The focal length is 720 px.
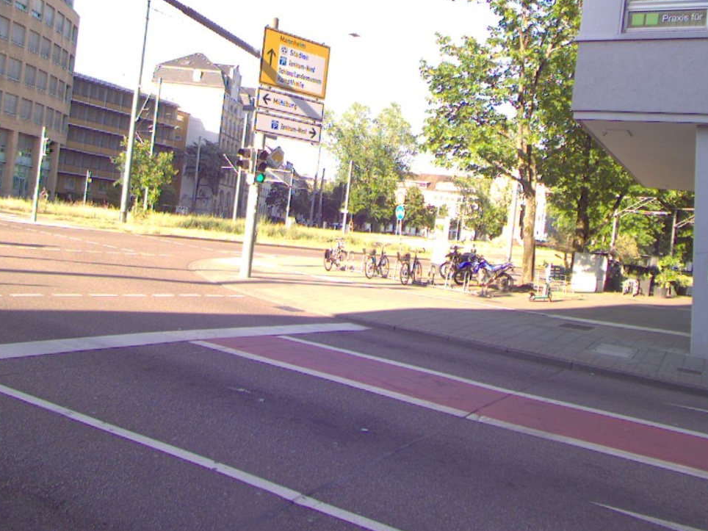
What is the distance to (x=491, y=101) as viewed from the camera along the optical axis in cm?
2754

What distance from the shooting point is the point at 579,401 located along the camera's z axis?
881cm

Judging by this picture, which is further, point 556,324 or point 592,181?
point 592,181

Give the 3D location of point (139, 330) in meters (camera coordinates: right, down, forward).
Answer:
(-2.61, 0.76, 8.70)

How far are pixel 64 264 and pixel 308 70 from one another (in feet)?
24.5

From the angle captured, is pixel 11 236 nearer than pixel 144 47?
Yes

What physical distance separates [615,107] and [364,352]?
7391mm

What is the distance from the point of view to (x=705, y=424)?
849 cm

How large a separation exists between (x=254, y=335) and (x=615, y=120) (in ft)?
27.0

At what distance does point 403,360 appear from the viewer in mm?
9600

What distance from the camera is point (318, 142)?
18479mm

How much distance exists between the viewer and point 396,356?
32.8 ft

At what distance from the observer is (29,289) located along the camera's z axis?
1072 centimetres

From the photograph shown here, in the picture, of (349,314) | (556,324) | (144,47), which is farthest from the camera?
(144,47)

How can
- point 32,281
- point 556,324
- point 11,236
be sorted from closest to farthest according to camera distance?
point 32,281
point 556,324
point 11,236

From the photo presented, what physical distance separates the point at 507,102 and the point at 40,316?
24.2 metres

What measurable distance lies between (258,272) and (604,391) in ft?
41.3

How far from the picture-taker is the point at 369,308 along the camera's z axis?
1490 cm

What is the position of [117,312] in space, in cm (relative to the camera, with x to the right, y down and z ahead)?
(-327, 62, 982)

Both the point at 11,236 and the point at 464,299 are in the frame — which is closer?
the point at 11,236

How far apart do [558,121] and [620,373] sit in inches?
911

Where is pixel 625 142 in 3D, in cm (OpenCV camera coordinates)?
(595, -262, 1628)

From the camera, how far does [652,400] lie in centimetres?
948
